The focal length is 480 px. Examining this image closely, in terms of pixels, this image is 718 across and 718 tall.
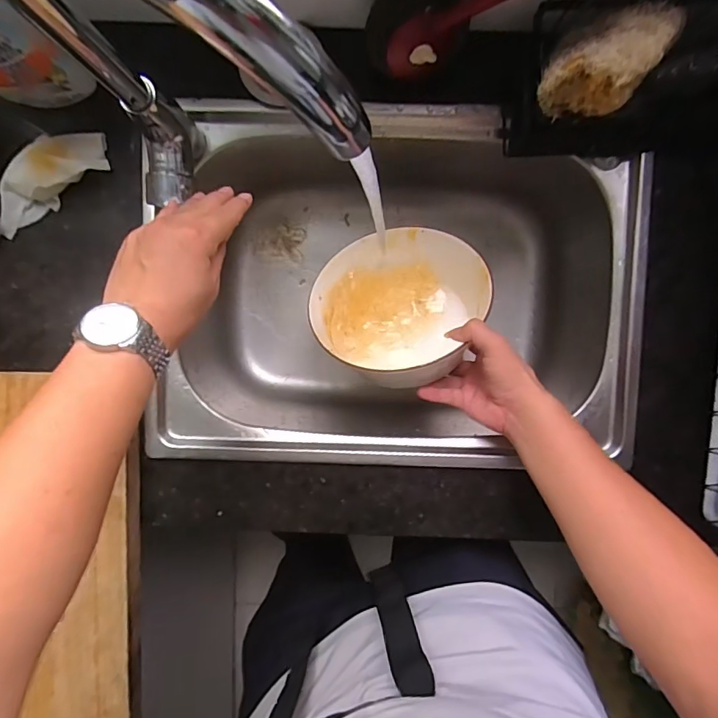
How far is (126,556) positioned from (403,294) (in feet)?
1.421

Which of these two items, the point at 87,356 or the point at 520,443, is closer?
the point at 87,356

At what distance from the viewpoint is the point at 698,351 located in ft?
1.645

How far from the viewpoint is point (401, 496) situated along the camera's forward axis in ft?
1.753

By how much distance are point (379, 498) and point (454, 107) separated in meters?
0.416

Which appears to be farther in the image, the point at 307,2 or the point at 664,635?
the point at 307,2

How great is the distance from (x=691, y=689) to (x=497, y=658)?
0.148m

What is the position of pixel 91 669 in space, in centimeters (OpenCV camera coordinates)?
(-28.6, 33.3, 51.6)

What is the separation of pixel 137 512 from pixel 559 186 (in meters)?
0.642

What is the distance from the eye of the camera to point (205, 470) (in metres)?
0.526

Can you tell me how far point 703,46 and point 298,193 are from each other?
0.456m

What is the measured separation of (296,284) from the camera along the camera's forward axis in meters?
0.696

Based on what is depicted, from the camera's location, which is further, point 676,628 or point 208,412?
point 208,412

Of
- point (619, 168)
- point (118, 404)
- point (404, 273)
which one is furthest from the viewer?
point (404, 273)

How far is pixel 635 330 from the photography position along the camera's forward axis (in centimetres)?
50.6

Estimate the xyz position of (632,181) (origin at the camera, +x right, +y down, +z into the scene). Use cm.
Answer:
(28.1, -18.2, 49.6)

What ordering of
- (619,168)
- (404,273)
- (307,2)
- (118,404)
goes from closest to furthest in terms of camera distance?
(118,404), (307,2), (619,168), (404,273)

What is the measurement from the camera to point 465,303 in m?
0.581

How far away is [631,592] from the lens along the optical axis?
35.9cm

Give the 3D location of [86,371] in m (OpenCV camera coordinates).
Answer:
(-0.173, 0.008, 0.306)

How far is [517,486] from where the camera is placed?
1.717 feet

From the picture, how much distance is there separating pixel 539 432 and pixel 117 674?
0.509 metres

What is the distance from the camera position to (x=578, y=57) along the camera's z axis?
0.350m
